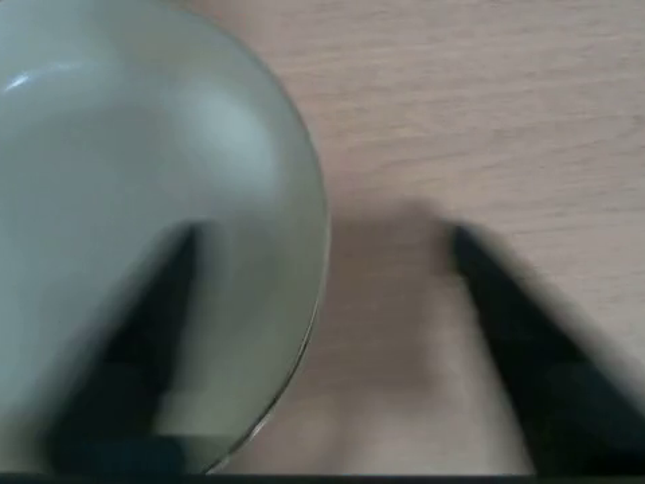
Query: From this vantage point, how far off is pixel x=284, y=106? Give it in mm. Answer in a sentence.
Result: Pixel x=284, y=106 has a depth from the camera of 134mm.
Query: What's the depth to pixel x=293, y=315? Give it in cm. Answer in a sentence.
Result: Seen from the camera, pixel x=293, y=315 lies at a depth of 12.6cm.
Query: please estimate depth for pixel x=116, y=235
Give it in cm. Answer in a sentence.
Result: Pixel x=116, y=235 is at a depth of 13.8cm.
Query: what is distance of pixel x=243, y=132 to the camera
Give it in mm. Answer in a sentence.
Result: From the viewpoint of this photo, pixel x=243, y=132 is 139mm away.
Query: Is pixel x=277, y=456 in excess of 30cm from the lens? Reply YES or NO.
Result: NO
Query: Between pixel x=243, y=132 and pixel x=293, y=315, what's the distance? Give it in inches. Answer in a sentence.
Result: Measured in 3D, the distance from pixel x=243, y=132 to pixel x=293, y=315 is 2.3in.
